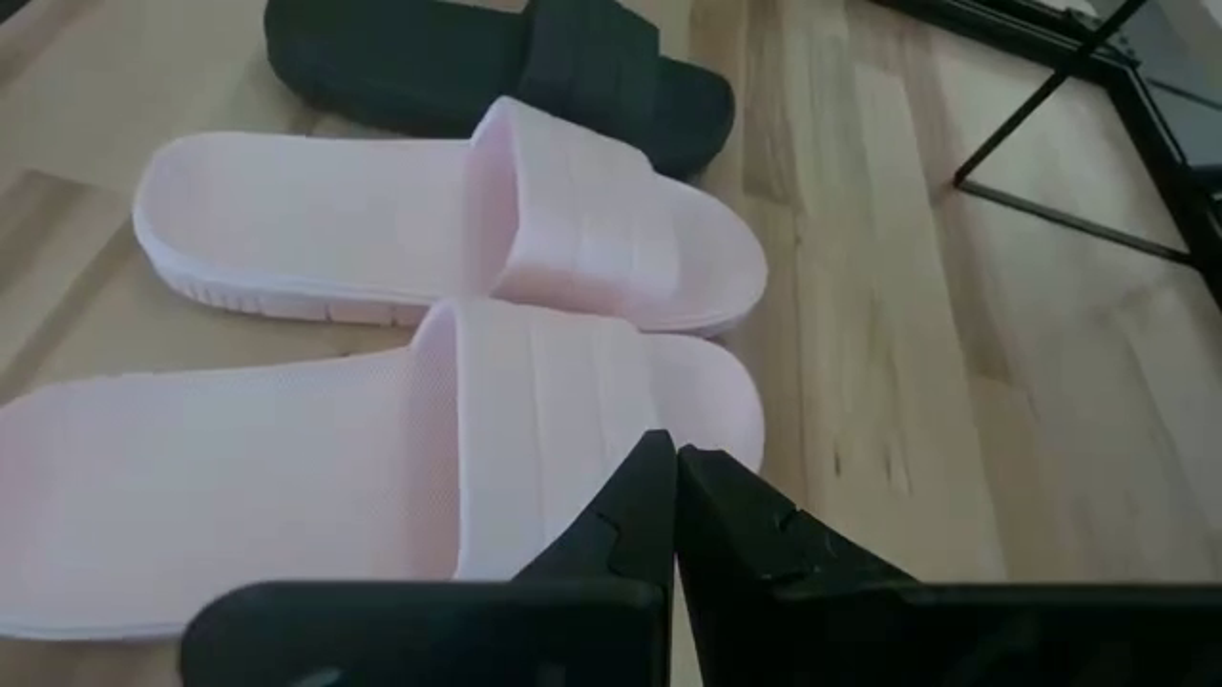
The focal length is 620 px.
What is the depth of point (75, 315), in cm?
22.3
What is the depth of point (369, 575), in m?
0.183
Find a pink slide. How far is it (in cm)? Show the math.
Position in the image: (298, 228)
Edge pixels: (136, 200), (741, 221)
Apparent size = √((741 - 136)² + (221 - 200)²) = 605 px
Actual size ≈ 24.4 cm
Depth = focal length · actual size / apparent size = 620 · 24.4 / 605 = 25.0 cm
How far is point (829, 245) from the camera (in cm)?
35.3
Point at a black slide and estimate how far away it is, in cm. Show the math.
Position in the image: (401, 63)
Edge pixels: (267, 28), (734, 103)
Apparent size = √((734 - 267)² + (103 - 28)²) = 473 px
Actual size ≈ 23.8 cm
Depth = focal length · actual size / apparent size = 620 · 23.8 / 473 = 31.2 cm
